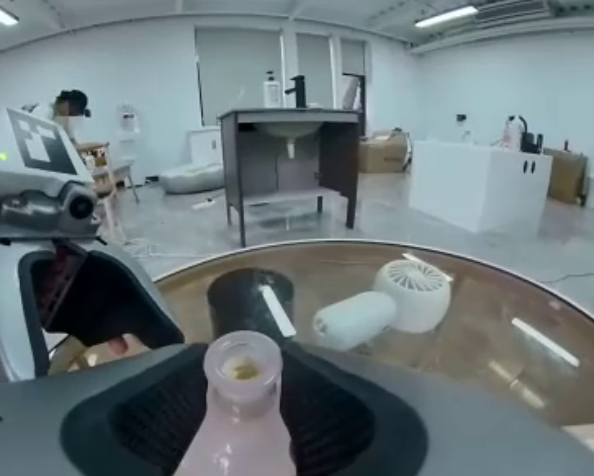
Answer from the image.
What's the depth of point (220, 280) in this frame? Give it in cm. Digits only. 34.0
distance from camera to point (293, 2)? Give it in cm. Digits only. 321.6
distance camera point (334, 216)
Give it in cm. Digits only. 194.3
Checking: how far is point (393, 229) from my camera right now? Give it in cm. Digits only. 170.0
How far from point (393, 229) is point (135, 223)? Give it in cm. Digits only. 203.8
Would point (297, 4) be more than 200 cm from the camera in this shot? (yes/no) yes
